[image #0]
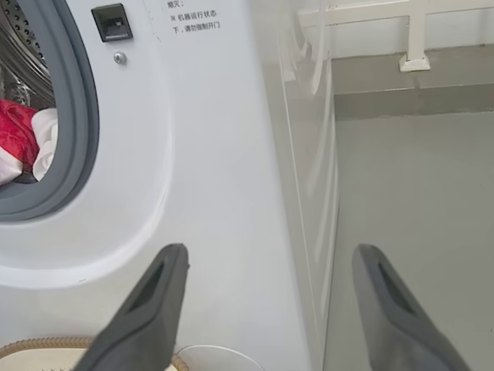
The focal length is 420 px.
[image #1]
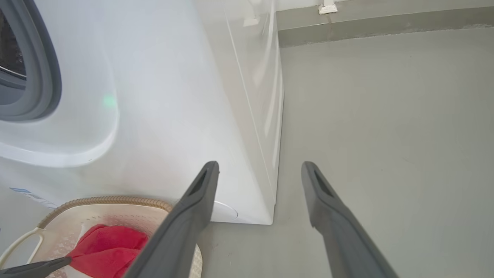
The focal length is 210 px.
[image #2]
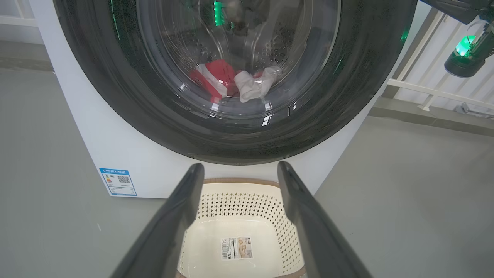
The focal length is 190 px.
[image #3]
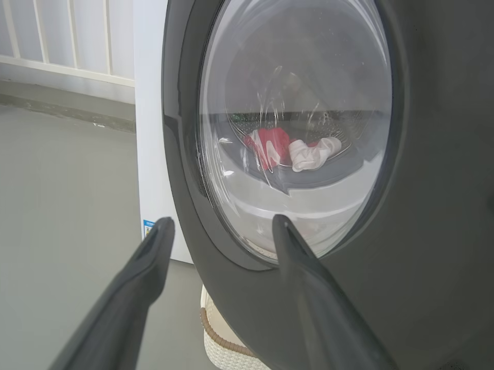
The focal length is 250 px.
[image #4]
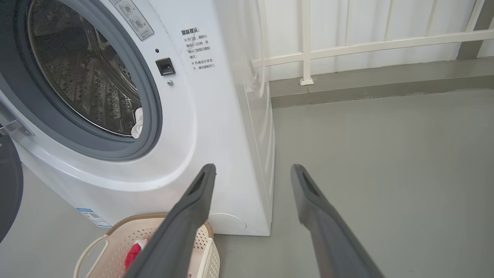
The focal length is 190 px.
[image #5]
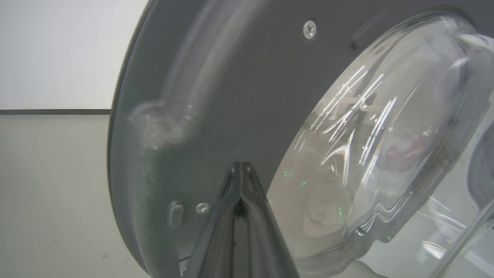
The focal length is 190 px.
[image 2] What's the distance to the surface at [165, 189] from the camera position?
Around 52.7 centimetres.
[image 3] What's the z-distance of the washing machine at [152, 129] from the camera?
Around 48.1 centimetres.
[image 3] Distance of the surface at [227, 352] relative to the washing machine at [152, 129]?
Around 42.6 centimetres.
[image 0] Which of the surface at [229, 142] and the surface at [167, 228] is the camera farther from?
The surface at [167, 228].
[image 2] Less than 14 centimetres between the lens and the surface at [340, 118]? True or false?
False.
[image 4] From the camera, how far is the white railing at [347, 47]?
Around 102.7 centimetres.
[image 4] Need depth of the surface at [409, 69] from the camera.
Around 103.9 centimetres.
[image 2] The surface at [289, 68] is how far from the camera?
Around 40.1 centimetres.
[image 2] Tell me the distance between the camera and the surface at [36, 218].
Around 46.9 centimetres.
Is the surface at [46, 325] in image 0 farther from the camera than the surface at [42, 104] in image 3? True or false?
False.
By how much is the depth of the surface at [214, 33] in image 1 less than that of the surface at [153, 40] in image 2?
14.8 centimetres.
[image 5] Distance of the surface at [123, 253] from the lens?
Around 51.6 centimetres.
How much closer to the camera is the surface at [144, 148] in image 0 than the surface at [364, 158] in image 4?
36.4 centimetres.
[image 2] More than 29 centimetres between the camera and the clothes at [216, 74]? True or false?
True.
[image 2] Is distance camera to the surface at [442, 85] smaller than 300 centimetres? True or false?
True.
